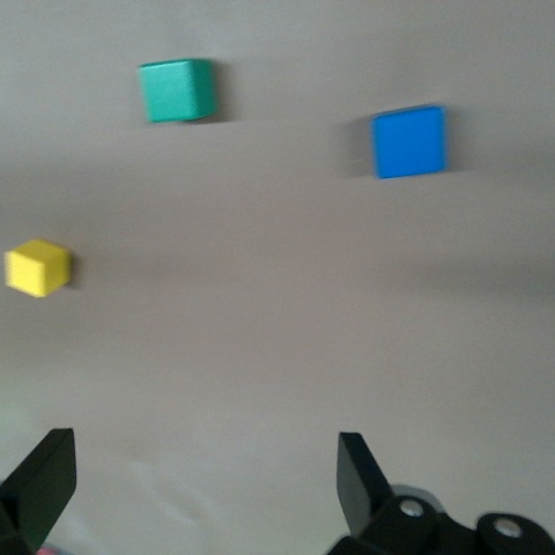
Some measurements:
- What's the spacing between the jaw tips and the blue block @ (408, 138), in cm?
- 28.4 centimetres away.
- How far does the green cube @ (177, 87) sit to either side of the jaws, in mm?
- It's 42 millimetres left.
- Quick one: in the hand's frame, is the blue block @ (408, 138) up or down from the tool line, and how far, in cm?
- Move the gripper 14.7 centimetres up.
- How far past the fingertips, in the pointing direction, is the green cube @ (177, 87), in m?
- 0.246 metres ahead.
